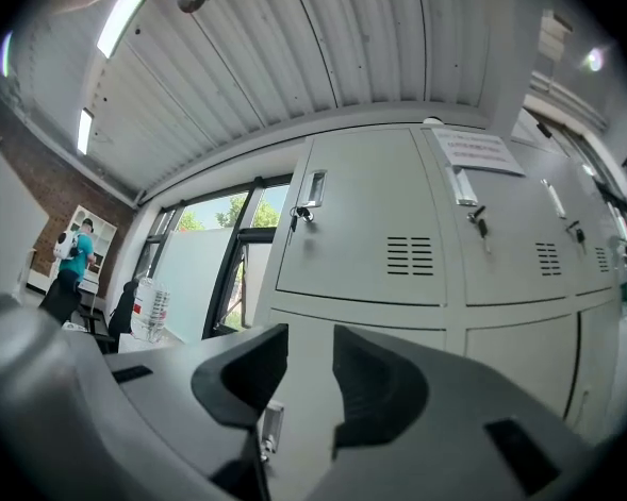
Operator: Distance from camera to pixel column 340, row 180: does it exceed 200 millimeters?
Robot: yes
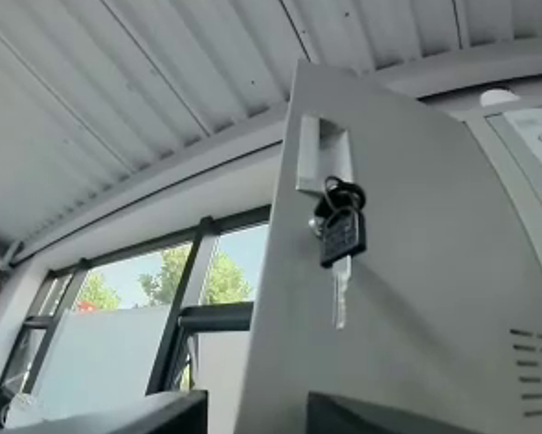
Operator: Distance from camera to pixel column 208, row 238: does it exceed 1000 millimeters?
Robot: yes
